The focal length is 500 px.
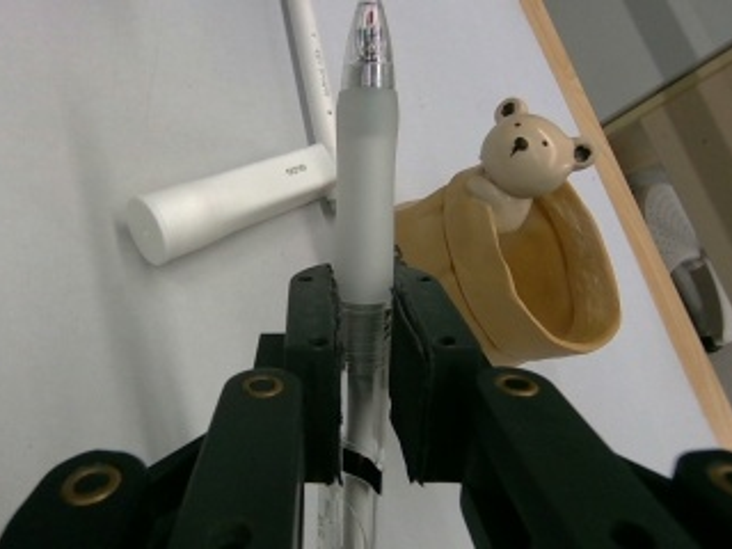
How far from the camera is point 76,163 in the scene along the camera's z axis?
16.9cm

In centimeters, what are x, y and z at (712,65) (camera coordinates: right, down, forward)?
(80.1, -48.8, 123.4)

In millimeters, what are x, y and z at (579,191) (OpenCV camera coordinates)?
(153, -60, 375)

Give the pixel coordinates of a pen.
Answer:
(364, 172)

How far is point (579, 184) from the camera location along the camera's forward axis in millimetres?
379

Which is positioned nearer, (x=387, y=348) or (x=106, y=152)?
(x=387, y=348)

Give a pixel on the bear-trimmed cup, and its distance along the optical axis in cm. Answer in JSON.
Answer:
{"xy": [529, 257], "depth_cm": 21.9}

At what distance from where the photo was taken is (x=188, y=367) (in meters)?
0.168

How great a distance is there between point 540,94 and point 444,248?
10.93 inches

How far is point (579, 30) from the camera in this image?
1392 millimetres

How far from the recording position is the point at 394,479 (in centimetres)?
20.2

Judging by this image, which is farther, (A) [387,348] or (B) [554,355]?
(B) [554,355]

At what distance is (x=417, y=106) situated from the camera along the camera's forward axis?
0.300 m

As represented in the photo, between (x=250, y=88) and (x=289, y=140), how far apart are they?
31 mm

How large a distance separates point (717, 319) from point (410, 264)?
2.003 metres

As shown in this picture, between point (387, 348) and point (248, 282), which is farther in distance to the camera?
point (248, 282)

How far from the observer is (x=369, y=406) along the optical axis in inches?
3.44

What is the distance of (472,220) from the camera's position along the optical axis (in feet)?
0.555

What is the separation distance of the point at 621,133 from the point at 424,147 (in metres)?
1.362
